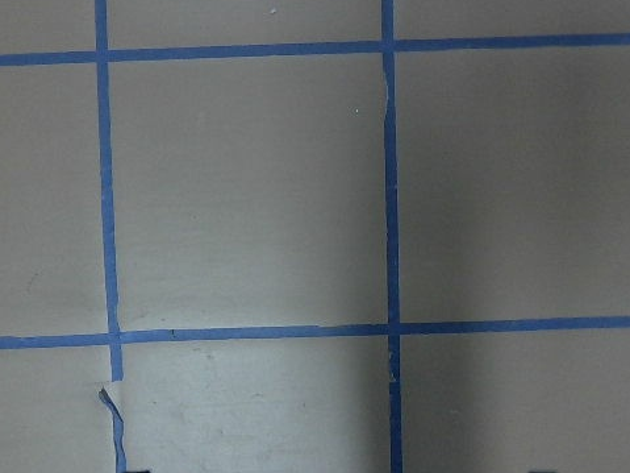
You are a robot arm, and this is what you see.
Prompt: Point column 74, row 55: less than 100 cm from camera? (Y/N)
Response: Y.

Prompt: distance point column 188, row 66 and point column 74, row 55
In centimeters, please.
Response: 9.8 cm.

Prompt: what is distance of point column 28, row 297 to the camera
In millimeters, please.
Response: 518 mm.

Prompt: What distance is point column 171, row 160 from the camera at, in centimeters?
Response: 51.7 cm.

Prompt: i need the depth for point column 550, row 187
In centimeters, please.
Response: 52.4 cm.

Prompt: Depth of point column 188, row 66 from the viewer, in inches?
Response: 20.3 in.

